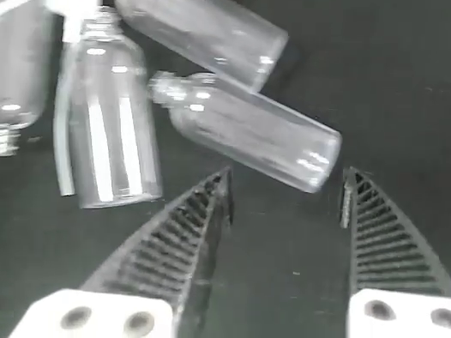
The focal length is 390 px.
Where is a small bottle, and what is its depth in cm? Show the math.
Position in the image: (111, 129)
Edges: (95, 18), (121, 204)
Apparent span = sqrt((121 - 95)^2 + (204 - 18)^2) = 188 px
True span ≈ 10.8 cm
Distance from the camera = focal length * true span / apparent span = 390 * 10.8 / 188 = 22.4 cm
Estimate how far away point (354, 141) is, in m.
0.257
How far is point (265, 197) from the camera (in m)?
0.247
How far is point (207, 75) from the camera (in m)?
0.225
